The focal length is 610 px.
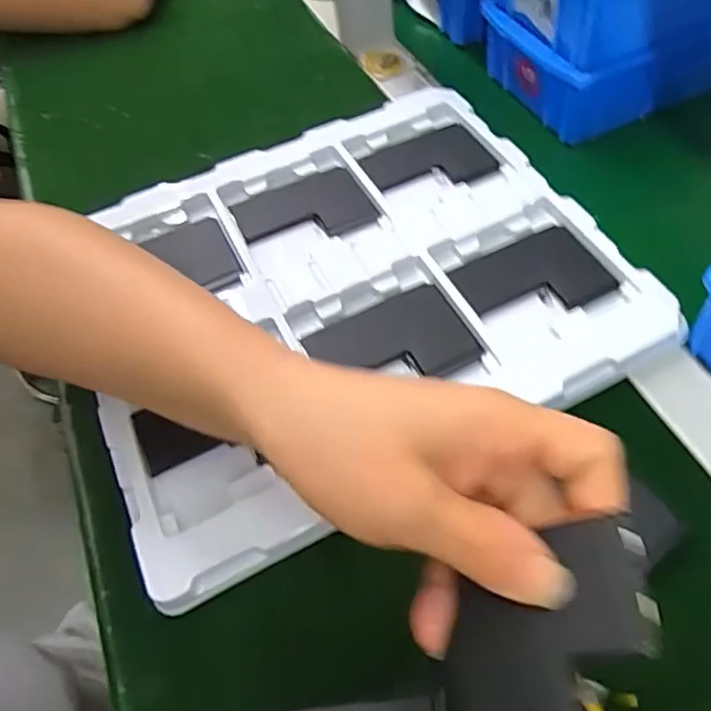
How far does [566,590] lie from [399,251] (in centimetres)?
25.1

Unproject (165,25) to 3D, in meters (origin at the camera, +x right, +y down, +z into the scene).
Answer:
(-0.187, -0.327, 0.607)

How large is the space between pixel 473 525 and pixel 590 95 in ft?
1.17

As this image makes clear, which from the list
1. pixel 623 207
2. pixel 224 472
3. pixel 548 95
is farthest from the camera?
pixel 623 207

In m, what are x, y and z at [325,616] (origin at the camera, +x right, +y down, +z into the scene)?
(-0.014, 0.124, 0.301)

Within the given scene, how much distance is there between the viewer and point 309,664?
0.968ft

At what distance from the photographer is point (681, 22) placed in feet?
1.31

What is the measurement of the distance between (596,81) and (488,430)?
33.0 centimetres

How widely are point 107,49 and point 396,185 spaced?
0.37 metres

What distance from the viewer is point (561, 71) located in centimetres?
41.9

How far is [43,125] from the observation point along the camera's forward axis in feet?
1.83

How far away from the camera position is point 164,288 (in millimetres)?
256

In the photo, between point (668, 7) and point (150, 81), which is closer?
point (668, 7)

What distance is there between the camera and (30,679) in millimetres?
265

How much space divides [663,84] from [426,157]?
189 millimetres

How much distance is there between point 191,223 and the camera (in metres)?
0.44

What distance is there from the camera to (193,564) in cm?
29.6

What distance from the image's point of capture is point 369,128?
47.2 centimetres

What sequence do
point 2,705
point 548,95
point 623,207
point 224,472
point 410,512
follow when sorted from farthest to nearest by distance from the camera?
point 623,207, point 548,95, point 224,472, point 2,705, point 410,512

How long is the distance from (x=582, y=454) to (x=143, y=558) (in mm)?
212

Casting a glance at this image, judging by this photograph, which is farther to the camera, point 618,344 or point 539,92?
point 539,92

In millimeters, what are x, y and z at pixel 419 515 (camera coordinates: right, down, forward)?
(19, 47, 181)

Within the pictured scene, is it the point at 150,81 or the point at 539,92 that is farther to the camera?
the point at 150,81
